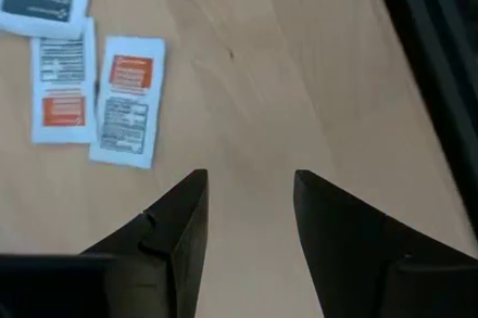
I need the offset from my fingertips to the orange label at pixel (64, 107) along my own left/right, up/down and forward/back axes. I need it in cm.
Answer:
left by 7.7, up by 0.8, forward by 6.0
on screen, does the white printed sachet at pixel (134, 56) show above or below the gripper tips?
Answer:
above
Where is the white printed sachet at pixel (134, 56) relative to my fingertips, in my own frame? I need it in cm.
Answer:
left by 4.4, up by 3.0, forward by 6.5
